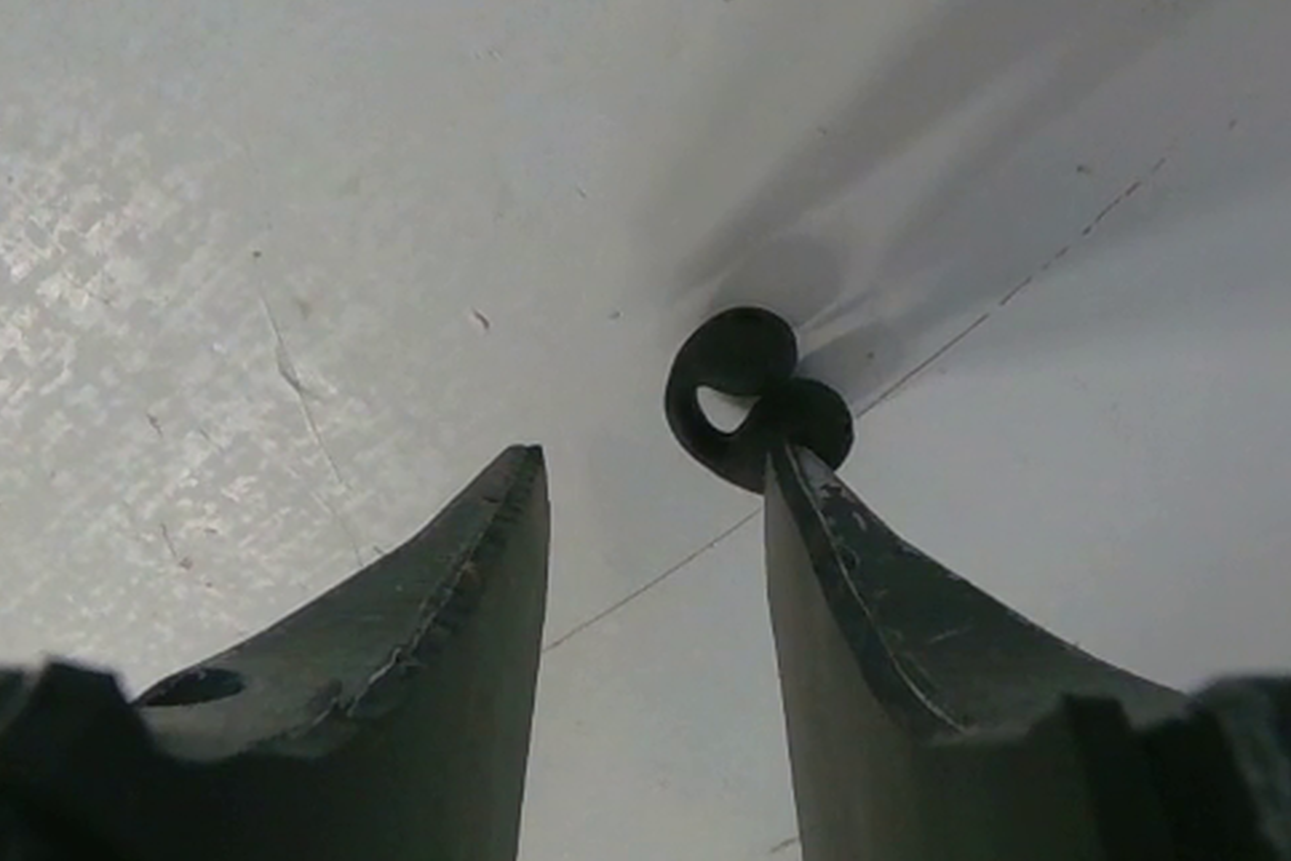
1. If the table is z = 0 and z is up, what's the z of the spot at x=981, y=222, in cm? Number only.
0.0
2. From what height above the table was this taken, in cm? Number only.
13.1
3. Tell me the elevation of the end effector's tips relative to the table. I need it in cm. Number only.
1.8
